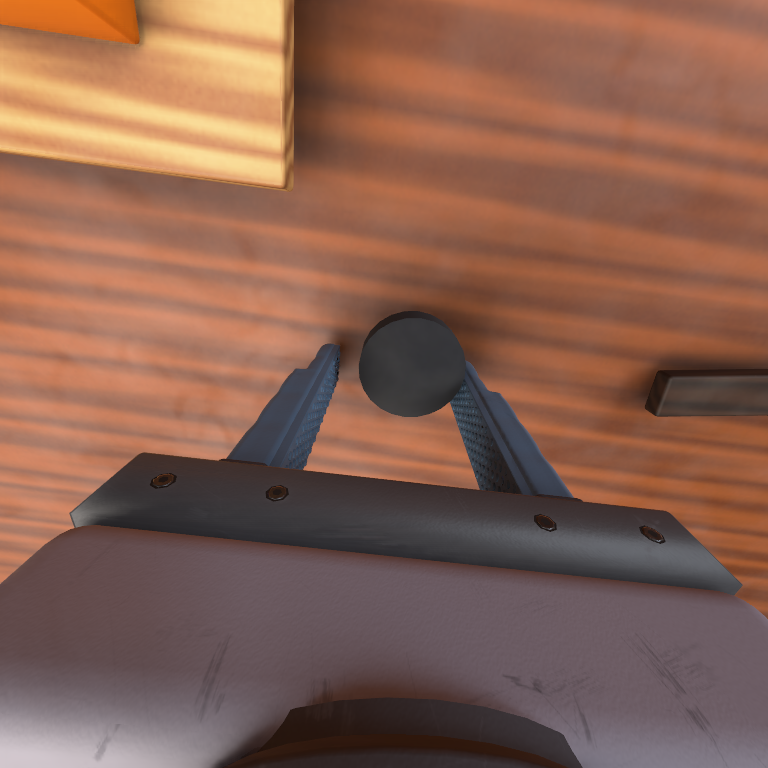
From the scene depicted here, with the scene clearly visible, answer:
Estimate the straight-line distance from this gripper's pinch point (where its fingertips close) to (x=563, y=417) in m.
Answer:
0.125

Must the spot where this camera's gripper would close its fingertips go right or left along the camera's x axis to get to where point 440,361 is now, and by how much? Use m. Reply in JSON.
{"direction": "right", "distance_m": 0.021}

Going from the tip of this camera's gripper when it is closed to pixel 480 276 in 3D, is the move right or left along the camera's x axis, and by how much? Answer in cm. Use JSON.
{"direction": "right", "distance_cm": 4.9}

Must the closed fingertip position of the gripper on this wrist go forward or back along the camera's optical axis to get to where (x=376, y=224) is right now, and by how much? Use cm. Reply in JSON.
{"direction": "back", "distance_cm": 2.8}

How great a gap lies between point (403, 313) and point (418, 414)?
0.055m

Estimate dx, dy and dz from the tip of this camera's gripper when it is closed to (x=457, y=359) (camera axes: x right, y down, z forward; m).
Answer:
(0.030, -0.003, -0.041)

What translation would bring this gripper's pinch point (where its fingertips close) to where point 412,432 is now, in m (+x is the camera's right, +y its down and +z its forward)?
(0.014, 0.044, 0.029)

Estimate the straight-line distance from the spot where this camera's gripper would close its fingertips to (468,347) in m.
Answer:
0.049

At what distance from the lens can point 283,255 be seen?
0.188 m

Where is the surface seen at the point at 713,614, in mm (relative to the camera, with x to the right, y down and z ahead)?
(56, 39, 56)

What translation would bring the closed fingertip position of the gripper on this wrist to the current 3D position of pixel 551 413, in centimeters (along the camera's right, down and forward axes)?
(10.9, 2.9, 2.1)

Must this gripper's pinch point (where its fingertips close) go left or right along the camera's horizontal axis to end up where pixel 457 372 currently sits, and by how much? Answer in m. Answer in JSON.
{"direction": "right", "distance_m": 0.031}

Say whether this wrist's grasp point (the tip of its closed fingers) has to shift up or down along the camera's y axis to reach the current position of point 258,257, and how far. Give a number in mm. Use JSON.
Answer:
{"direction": "up", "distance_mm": 63}

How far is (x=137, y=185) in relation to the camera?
174 mm

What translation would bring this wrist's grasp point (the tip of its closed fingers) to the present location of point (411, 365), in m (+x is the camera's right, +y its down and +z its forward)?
(0.007, 0.000, -0.042)

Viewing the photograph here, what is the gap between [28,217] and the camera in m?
0.181

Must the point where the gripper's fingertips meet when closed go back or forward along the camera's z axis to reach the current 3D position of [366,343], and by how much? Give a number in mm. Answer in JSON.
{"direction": "back", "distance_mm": 42}

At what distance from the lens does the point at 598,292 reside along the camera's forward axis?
0.194 meters

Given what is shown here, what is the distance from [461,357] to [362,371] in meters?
0.051

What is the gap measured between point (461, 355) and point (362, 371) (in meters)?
0.051
